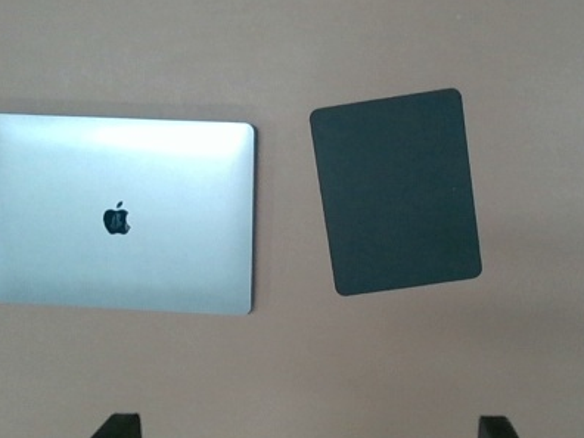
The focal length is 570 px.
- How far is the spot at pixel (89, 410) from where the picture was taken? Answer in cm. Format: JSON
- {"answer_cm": 68.9}
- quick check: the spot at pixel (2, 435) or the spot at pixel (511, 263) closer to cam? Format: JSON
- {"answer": "spot at pixel (511, 263)"}
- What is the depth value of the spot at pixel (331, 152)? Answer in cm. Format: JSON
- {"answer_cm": 62.1}
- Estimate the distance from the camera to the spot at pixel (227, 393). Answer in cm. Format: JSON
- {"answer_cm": 66.7}
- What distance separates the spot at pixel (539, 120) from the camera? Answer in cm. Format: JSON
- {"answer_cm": 59.1}
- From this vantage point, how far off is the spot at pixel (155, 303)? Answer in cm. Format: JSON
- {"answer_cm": 66.0}
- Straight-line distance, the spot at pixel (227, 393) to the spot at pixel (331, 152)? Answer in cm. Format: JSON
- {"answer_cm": 30.1}
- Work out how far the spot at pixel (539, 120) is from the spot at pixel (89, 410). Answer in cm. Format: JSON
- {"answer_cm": 60.9}
